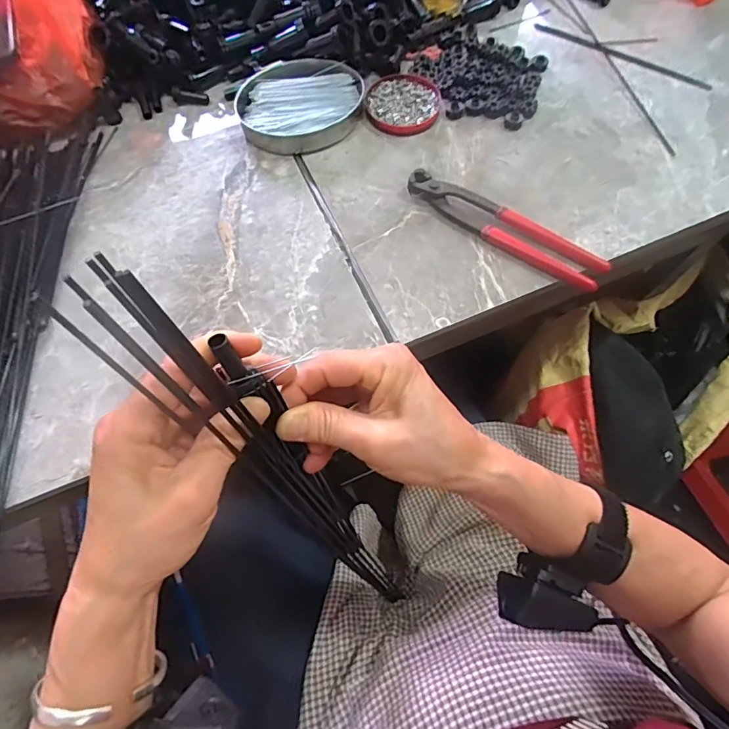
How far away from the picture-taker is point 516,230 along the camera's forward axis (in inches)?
17.12

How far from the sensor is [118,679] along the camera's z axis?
23.0cm

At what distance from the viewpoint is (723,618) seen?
11.22 inches

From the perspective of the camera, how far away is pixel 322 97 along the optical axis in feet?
1.662

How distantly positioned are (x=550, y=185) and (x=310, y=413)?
36.0 centimetres

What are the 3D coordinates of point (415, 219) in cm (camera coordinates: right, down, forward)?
(5.0, -14.2, 45.7)

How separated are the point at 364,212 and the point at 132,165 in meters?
0.252

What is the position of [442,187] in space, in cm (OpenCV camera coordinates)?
(7.5, -17.2, 45.3)

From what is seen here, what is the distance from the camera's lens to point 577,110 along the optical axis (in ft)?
1.646

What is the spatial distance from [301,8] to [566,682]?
26.95 inches

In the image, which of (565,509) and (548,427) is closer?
(565,509)

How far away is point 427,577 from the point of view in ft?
1.622

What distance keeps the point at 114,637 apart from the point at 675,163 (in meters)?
0.602

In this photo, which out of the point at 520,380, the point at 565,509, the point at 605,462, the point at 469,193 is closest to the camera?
the point at 565,509

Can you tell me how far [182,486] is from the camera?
0.220m

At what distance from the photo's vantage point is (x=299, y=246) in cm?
44.7

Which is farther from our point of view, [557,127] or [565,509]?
[557,127]

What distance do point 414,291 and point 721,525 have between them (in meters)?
0.897

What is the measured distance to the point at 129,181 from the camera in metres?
0.482

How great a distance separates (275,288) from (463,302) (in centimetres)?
17.1

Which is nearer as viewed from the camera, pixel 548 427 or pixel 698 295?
pixel 548 427

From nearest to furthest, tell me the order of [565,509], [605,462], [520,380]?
[565,509], [605,462], [520,380]

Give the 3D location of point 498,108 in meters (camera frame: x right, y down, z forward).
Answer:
(0.144, -0.275, 0.500)
